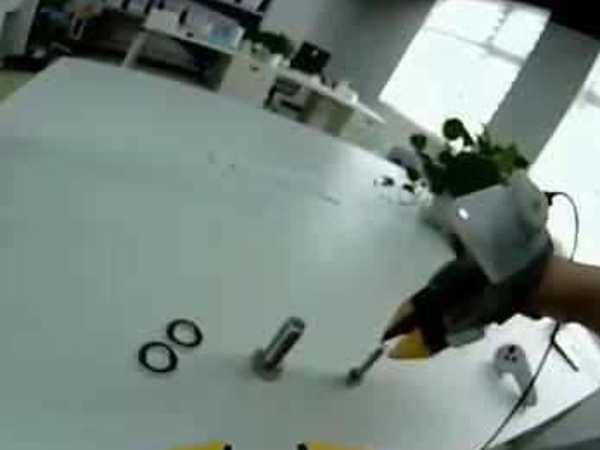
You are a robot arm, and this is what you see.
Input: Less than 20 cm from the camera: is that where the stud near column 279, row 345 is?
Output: No
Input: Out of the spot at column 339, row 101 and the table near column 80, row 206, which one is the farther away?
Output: The spot at column 339, row 101
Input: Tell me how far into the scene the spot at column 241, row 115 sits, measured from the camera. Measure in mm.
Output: 1054 mm
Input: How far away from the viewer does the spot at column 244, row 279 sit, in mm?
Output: 431 mm
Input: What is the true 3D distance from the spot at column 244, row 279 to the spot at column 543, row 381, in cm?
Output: 71.9 cm
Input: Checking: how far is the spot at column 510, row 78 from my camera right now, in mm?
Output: 2869 mm
